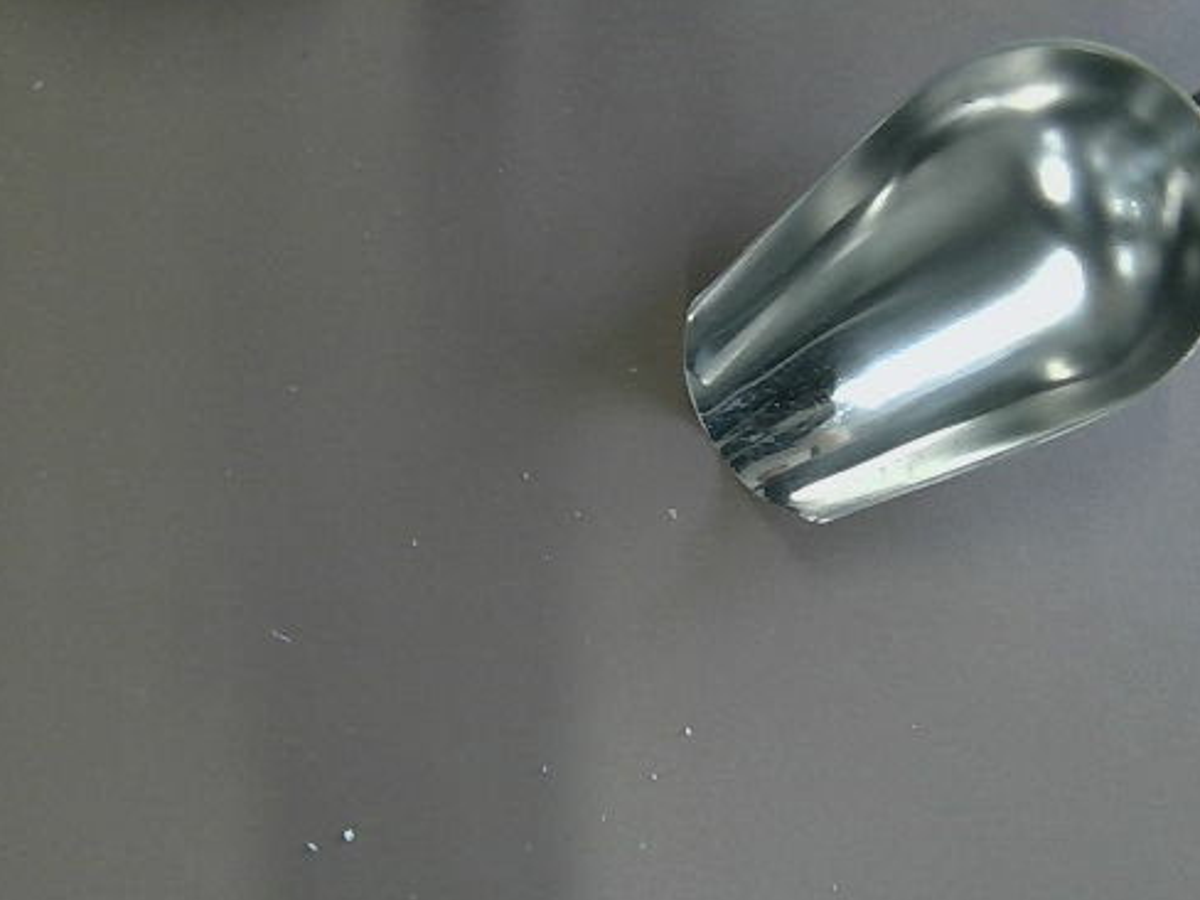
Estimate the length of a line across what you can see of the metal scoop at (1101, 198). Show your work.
Physical size ≈ 8.9 cm
Edges: (1039, 43), (1170, 370)
Size in pixels = √((1170 − 1039)² + (370 − 43)²) = 352 px
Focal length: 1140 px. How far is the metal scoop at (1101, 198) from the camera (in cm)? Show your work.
Distance = focal length × physical size ÷ size in pixels = 1140 × 8.9 ÷ 352 = 28.8 cm
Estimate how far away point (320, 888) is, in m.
0.326
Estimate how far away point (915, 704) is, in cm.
32.5
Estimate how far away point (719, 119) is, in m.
0.326
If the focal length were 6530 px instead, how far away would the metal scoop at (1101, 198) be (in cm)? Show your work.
Distance = focal length × physical size ÷ size in pixels = 6530 × 8.9 ÷ 352 = 165.1 cm
